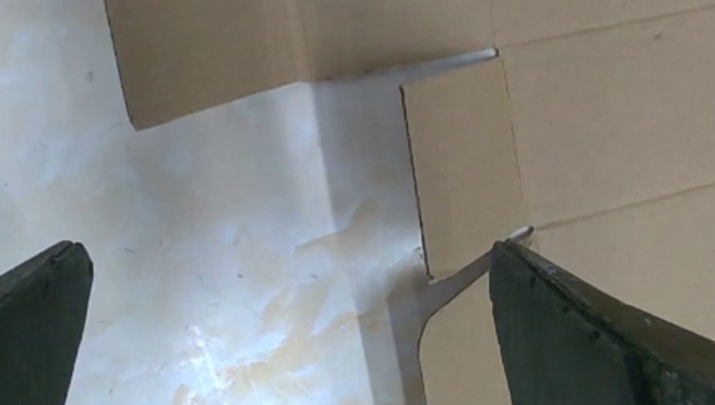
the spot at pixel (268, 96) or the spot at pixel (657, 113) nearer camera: The spot at pixel (268, 96).
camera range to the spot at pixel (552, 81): 23 centimeters.
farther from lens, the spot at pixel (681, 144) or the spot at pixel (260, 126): The spot at pixel (681, 144).
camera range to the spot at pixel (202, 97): 18 centimeters.
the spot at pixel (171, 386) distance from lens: 21 centimeters.
